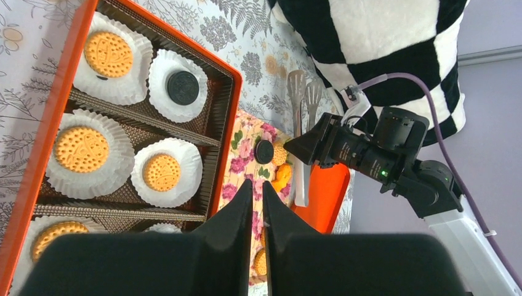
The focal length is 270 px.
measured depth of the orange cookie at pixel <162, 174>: 0.34 meters
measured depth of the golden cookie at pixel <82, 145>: 0.27 meters
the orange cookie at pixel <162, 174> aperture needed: 0.05 meters
